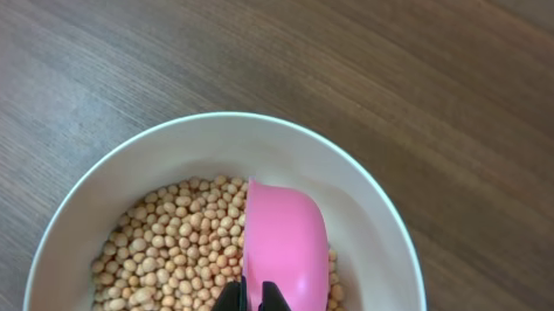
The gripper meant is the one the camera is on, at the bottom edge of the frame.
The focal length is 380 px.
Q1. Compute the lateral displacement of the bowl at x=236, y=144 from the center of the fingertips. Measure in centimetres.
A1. Left: 0.9 cm

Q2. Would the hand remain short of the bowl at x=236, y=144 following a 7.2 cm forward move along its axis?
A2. Yes

